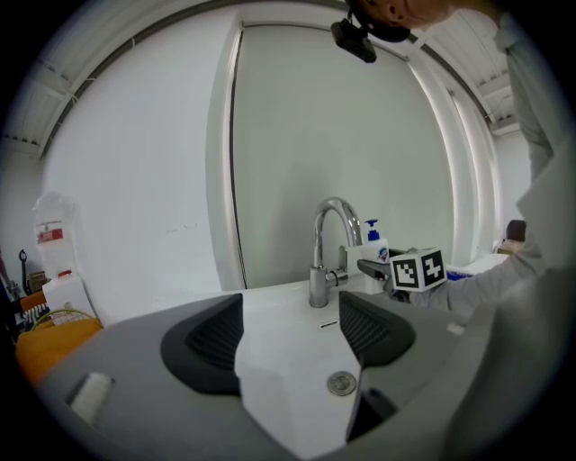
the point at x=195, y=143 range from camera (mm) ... 287
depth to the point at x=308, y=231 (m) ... 0.507
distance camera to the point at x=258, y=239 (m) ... 0.486
